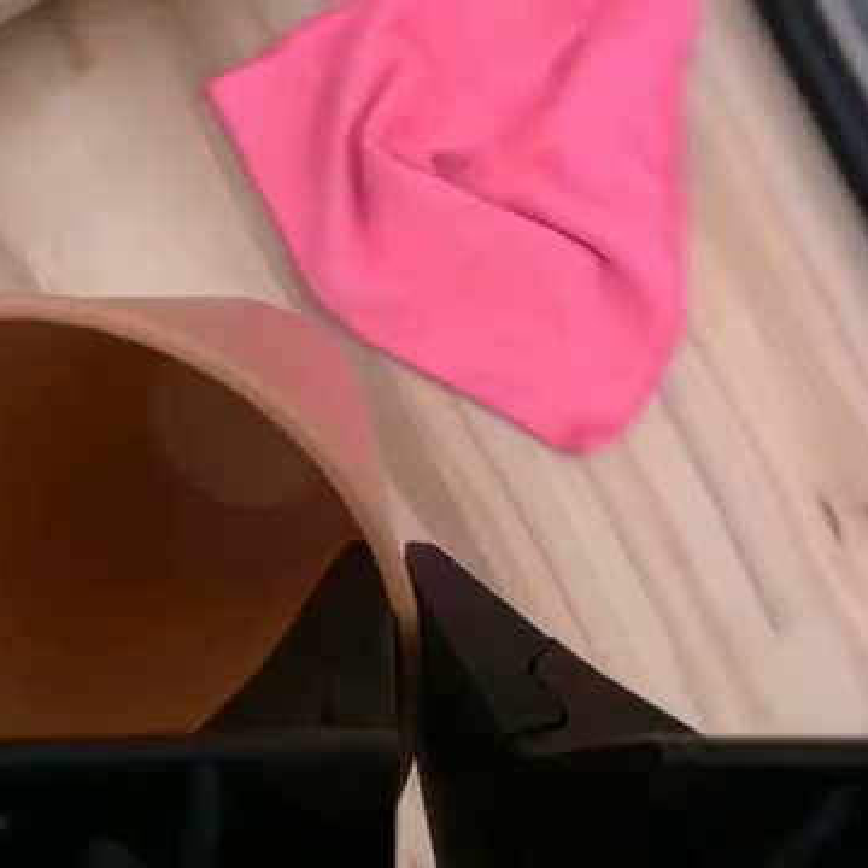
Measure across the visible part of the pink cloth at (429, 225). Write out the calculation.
True span ≈ 20.2 cm
Edges: (278, 225), (683, 225)
Span in pixels = 683 - 278 = 405 px
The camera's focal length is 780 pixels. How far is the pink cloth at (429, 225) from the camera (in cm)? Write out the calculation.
Depth = focal length × true span / span in pixels = 780 × 20.2 / 405 = 38.9 cm
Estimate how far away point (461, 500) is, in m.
0.397
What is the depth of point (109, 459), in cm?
17.5
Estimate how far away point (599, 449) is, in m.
0.396
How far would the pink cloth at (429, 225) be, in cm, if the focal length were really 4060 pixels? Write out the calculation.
Depth = focal length × true span / span in pixels = 4060 × 20.2 / 405 = 202.5 cm
